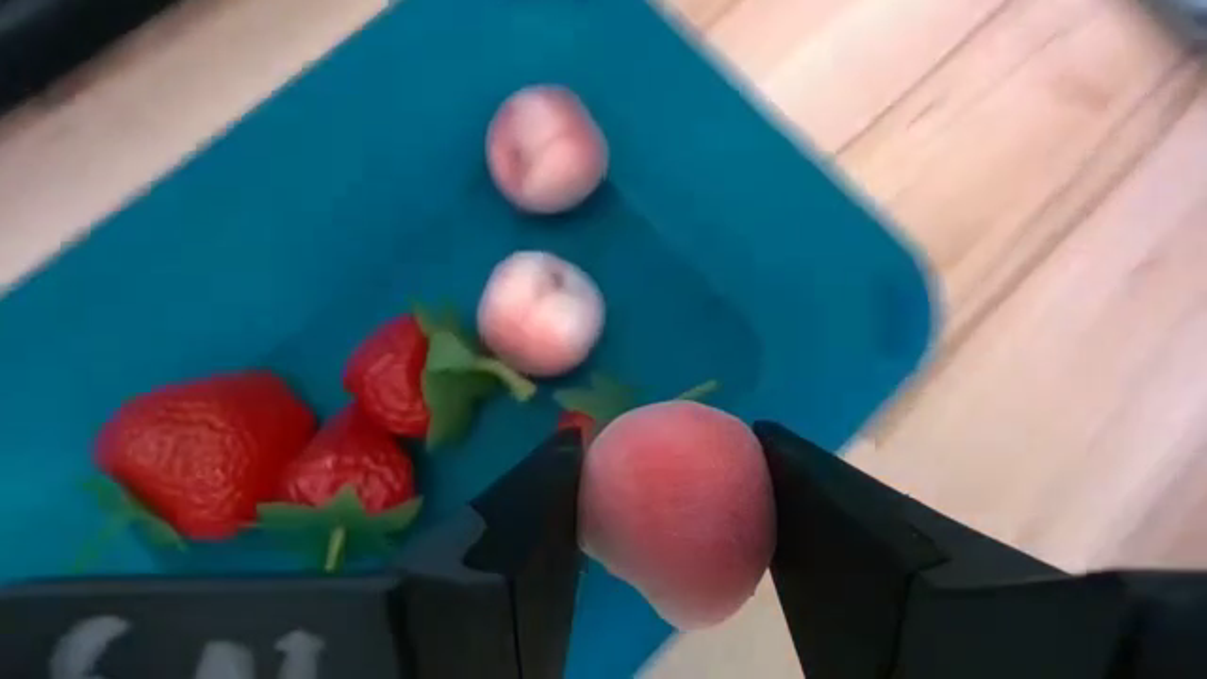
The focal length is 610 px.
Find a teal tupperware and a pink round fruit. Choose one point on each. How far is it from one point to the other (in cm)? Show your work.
Teal tupperware: at (332, 217), depth ~ 15.4 cm
Pink round fruit: at (676, 502), depth ~ 8.7 cm
Difference in the image plane ~ 9.7 cm
Depth difference = 15.4 - 8.7 = 6.7 cm
Straight-line distance = sqrt(difference in the image plane**2 + depth difference**2) = sqrt(9.7**2 + 6.7**2) = 11.8 cm
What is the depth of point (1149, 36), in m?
0.22
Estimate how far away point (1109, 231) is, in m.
0.20
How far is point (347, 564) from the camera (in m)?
0.15
